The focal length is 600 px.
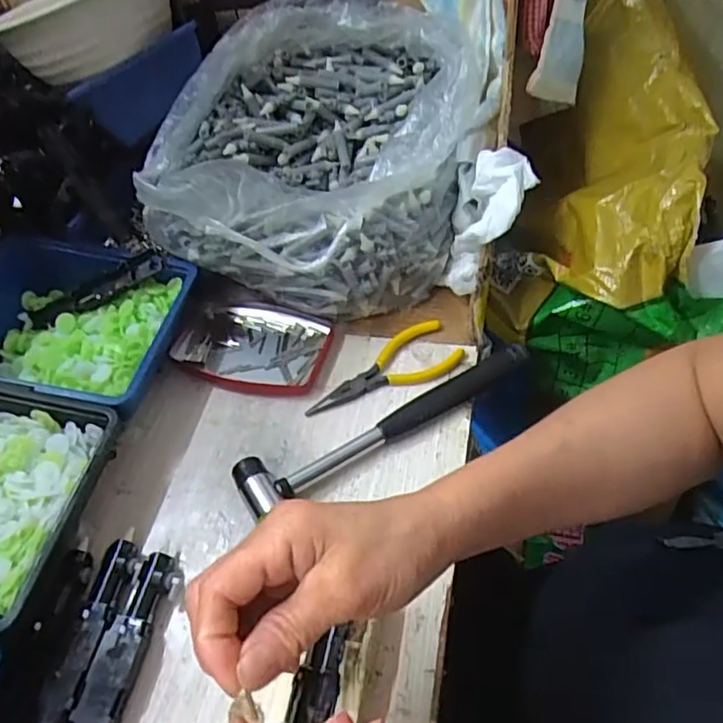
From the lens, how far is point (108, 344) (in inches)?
17.90

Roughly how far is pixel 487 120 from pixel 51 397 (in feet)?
1.295

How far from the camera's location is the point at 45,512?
0.364 meters

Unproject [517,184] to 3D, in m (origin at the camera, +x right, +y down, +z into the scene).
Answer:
(0.120, -0.137, 0.463)

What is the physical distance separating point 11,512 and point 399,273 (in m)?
0.312

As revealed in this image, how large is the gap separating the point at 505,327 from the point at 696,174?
0.188m

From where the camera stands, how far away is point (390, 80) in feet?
1.789

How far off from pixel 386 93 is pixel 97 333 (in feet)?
1.077

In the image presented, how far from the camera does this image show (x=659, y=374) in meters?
0.336

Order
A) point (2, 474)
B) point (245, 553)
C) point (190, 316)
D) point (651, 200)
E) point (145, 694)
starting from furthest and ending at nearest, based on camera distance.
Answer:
point (190, 316)
point (651, 200)
point (2, 474)
point (145, 694)
point (245, 553)

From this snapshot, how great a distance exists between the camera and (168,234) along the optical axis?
492 millimetres

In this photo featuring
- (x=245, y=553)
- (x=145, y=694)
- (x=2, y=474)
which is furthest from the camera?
(x=2, y=474)

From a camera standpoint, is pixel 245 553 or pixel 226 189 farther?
pixel 226 189

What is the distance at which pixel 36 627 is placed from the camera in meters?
0.348

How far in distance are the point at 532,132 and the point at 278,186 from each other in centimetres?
31.9

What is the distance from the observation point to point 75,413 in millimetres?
397

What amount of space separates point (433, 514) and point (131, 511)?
246 mm

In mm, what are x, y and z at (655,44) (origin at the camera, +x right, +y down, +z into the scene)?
(253, -273, 514)

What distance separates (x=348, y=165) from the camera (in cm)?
53.7

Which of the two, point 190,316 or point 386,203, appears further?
point 190,316

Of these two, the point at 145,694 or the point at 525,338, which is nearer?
the point at 145,694

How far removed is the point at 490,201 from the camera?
0.479 meters

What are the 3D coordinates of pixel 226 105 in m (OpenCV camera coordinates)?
(-0.129, -0.245, 0.567)
